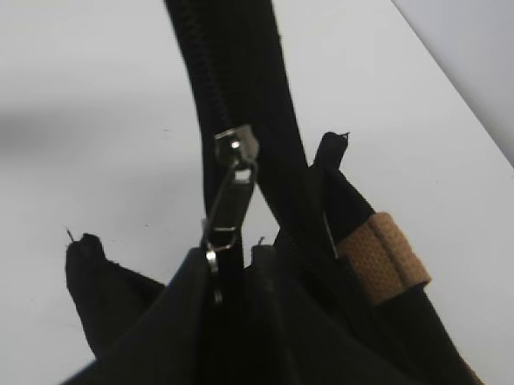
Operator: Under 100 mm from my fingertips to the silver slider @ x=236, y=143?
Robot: Yep.
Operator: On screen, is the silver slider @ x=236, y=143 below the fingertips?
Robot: Nope.
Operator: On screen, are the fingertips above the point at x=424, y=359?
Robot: Yep.
